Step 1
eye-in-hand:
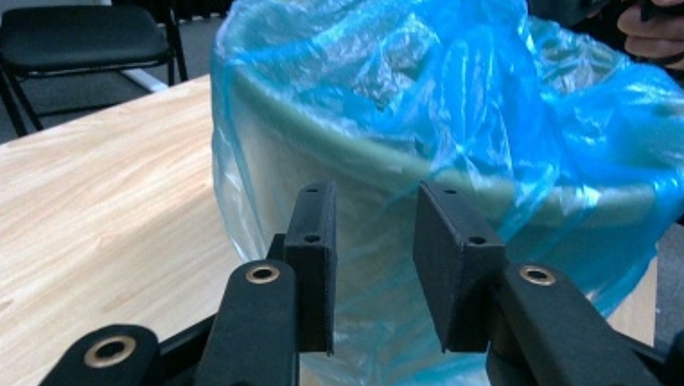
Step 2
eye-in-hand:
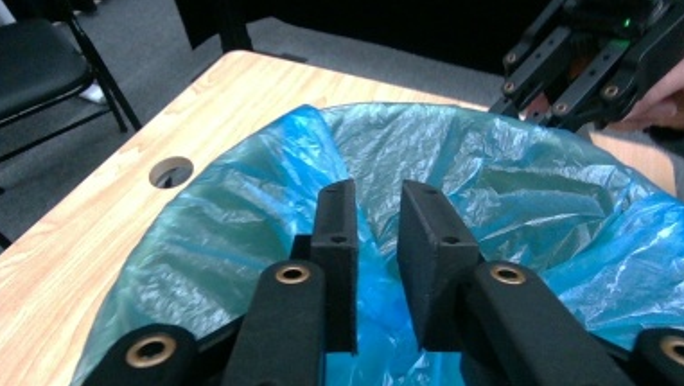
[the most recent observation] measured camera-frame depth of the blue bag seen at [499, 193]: 159 mm
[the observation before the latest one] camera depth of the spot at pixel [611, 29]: 316 mm
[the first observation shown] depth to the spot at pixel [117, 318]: 272 mm
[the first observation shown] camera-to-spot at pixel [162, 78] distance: 1705 mm
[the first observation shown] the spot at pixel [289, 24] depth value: 207 mm
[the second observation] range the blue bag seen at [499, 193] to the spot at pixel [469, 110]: 46 mm
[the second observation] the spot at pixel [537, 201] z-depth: 154 mm
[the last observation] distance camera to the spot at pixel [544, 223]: 149 mm
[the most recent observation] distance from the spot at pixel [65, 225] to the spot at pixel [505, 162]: 427 mm
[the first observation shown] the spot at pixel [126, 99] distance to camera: 1561 mm
